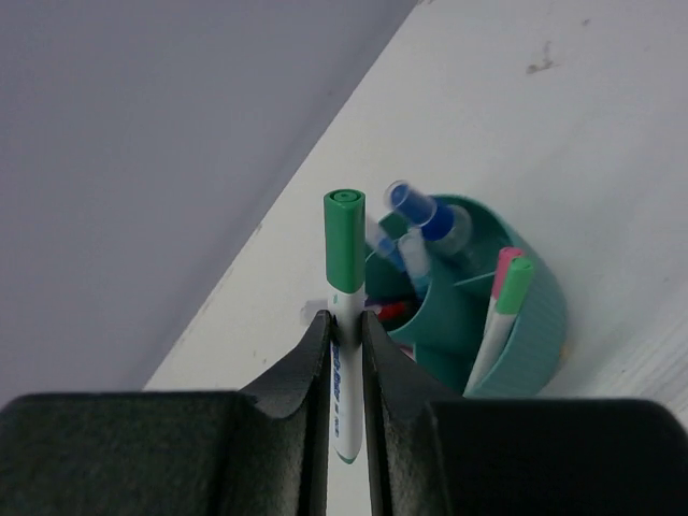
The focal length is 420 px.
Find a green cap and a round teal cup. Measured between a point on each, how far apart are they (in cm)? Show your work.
Green cap: at (345, 204), depth: about 11.4 cm
Round teal cup: at (443, 332), depth: about 25.5 cm
Offset in the image plane: about 8.1 cm
Depth offset = 25.5 - 11.4 = 14.1 cm
Total distance = sqrt(offset in the image plane^2 + depth offset^2) = sqrt(8.1^2 + 14.1^2) = 16.3 cm
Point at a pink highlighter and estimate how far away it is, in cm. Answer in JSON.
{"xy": [507, 253], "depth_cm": 22.4}
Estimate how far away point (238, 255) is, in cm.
66.0
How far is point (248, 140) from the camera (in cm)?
60.9
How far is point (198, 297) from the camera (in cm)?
71.4
